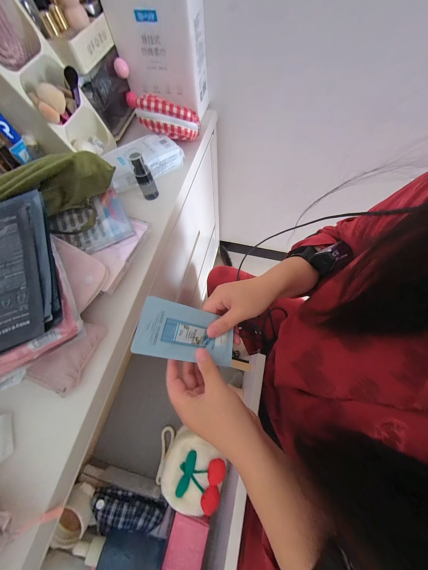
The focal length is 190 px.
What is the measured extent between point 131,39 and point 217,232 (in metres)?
0.668

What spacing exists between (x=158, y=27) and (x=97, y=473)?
0.896 meters

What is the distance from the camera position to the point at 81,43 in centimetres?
35.3

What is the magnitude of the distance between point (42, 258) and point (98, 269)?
0.068 m

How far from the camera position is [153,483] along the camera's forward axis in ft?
1.201

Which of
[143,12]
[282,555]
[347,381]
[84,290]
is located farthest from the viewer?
[143,12]

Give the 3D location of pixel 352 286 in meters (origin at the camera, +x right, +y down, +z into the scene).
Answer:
(0.197, 0.002, 0.269)

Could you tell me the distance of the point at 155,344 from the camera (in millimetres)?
231

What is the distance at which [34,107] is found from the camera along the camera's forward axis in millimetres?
330

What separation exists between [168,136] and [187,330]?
0.457 metres

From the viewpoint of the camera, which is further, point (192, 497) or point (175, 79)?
point (175, 79)

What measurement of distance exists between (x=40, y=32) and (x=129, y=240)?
1.311ft

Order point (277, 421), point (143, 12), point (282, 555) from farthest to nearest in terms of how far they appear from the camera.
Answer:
point (143, 12), point (277, 421), point (282, 555)

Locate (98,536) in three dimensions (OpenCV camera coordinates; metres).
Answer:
(-0.188, 0.411, 0.307)

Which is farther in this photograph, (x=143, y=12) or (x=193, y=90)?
(x=193, y=90)

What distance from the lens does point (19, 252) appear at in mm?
250

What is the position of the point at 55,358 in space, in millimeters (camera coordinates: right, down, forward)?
(-222, 104, 264)

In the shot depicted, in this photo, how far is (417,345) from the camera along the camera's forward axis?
0.177 m

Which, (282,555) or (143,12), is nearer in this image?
(282,555)

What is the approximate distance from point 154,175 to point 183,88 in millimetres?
251

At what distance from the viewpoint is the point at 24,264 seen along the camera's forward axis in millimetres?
247

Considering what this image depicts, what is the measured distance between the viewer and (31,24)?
321 millimetres

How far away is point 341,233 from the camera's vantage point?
334mm
